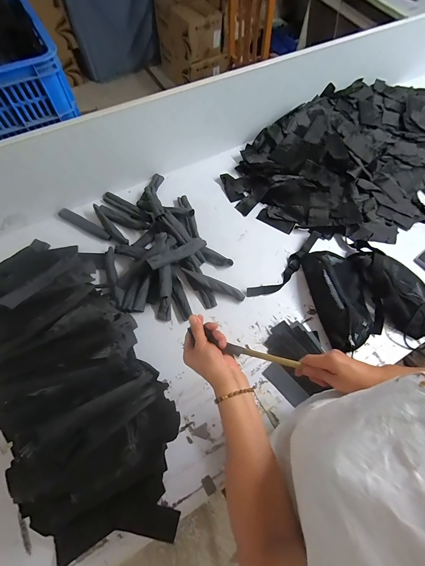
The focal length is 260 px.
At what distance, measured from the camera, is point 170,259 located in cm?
70.1

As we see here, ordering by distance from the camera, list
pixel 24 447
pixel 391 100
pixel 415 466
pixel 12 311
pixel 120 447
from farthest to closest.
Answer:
pixel 391 100 > pixel 12 311 > pixel 120 447 > pixel 24 447 > pixel 415 466

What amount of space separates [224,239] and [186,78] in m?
2.179

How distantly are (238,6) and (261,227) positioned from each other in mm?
1600

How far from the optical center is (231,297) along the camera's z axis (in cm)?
74.0

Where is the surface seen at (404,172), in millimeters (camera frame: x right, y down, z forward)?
(675, -389, 928)

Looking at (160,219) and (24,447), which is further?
(160,219)

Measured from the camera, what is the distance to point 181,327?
70.3 centimetres

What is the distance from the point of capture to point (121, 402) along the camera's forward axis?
45.9 cm

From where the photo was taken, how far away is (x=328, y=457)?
0.804 ft

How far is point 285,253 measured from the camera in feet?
2.711

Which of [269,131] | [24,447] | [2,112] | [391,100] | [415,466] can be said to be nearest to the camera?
[415,466]

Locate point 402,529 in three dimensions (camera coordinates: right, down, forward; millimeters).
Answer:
(124, 162, 173)

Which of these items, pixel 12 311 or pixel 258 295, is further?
pixel 258 295

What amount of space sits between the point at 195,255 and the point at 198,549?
1.234 m

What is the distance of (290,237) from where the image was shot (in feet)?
2.777

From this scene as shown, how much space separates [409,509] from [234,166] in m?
0.973

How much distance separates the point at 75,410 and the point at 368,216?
955mm

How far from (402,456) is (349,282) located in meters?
0.601

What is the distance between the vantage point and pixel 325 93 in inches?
40.83

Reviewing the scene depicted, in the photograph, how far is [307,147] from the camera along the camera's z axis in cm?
90.4

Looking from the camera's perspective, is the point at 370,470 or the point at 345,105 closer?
the point at 370,470

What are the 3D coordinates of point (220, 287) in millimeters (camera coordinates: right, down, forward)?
(22, 13, 727)
